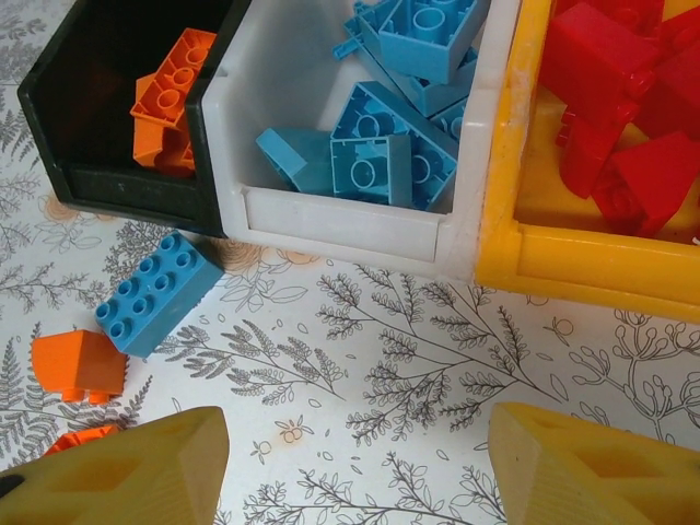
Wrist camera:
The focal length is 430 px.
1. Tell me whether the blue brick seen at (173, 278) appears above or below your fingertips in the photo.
In the photo, the blue brick seen at (173, 278) is above the fingertips.
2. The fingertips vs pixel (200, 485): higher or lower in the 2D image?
In the 2D image, the fingertips appear higher than pixel (200, 485).
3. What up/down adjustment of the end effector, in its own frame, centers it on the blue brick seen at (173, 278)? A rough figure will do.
The up/down move of the end effector in its own frame that lines it up with the blue brick seen at (173, 278) is 30 mm down.
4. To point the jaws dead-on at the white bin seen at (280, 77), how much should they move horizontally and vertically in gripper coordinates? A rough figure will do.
The in-plane displacement from the gripper axis to the white bin seen at (280, 77) amounts to 36 mm to the left and 66 mm up.
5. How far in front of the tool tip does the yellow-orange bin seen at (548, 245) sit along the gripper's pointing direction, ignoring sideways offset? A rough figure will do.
Roughly 75 mm ahead of the tips.
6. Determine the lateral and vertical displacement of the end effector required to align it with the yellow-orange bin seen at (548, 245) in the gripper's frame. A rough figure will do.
71 mm to the right and 11 mm up in the gripper's frame.
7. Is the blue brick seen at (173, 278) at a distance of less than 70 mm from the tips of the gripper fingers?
no
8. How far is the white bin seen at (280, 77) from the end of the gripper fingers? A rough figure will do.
Distance is 180 mm.
